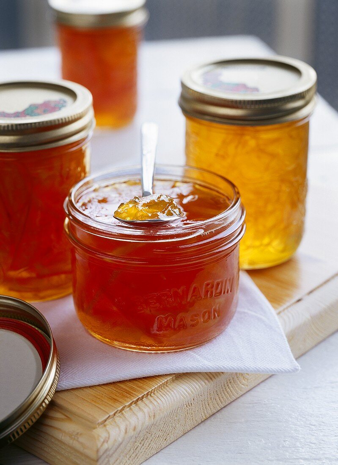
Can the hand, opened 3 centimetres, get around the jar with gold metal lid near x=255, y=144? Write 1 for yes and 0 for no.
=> 0
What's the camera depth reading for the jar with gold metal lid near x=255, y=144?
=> 53.4 centimetres.
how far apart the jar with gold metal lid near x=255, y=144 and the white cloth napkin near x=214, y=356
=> 11.9 centimetres.
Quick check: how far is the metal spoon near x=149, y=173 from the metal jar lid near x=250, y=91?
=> 7.7 centimetres.
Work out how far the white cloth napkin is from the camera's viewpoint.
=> 48.8 centimetres.
